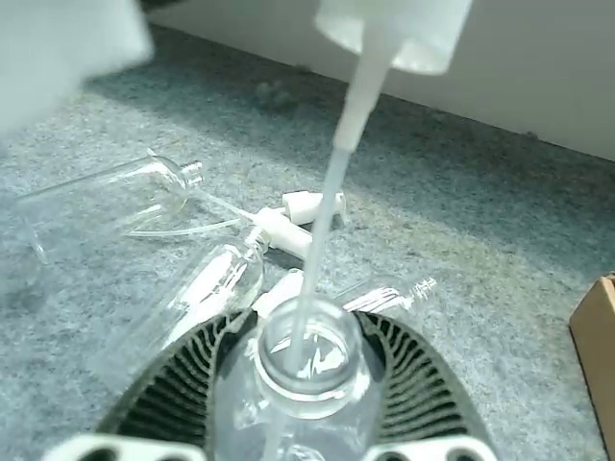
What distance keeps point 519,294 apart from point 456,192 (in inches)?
4.03

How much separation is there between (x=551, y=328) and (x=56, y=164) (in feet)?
1.184

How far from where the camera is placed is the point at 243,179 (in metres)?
0.337

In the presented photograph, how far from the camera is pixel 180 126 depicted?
38.3 cm

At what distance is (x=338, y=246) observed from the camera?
0.960ft

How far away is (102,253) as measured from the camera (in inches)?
10.64

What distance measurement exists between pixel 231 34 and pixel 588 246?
424 mm

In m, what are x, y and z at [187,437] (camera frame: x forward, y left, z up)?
(0.078, 0.023, -0.037)

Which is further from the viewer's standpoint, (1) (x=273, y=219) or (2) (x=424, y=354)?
(1) (x=273, y=219)

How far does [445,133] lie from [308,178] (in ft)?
0.501

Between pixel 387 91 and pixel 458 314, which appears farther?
pixel 387 91

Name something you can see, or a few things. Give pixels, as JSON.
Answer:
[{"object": "bottle", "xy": [308, 361]}]

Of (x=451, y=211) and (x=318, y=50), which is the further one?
(x=318, y=50)

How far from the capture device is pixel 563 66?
375mm

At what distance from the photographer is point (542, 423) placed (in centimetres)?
21.6

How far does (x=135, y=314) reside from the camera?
0.240 metres

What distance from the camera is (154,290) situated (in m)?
0.253

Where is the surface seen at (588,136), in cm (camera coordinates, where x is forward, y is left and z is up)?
(39.9, -24.7, 8.7)
